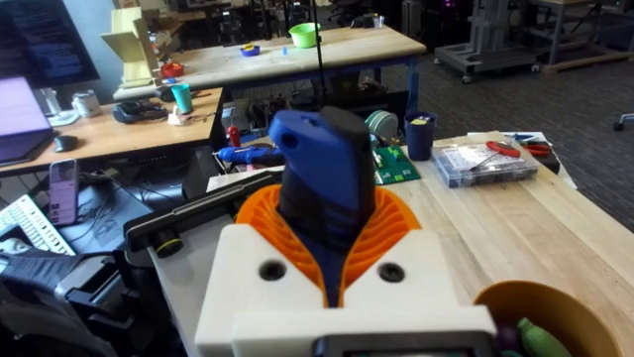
Guess how far the surface at [145, 128] is from the lens. Answer in feet.
=> 5.1
Depth-wise, which is further back, the surface at [233, 118] or the surface at [508, 291]?
=> surface at [233, 118]
In this picture, how far from the camera is the surface at [174, 176] in feet?
=> 5.0
Compute the norm of the vector from the surface at [508, 291] to the surface at [103, 141]. Answer in feet.
=> 5.1
quick check: the surface at [611, 193] or the surface at [103, 141] closer to cam?
=> surface at [103, 141]
How far away does the surface at [604, 174] sit from the point where this was shot in feet?
=> 6.7
